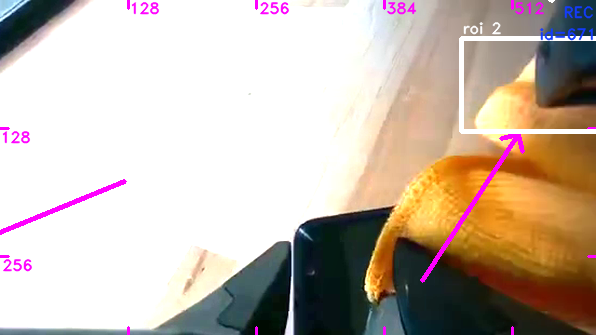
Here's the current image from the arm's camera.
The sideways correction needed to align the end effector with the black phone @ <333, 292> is 0.2 centimetres to the left.
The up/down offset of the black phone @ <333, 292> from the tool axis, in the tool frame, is 1.2 centimetres down.
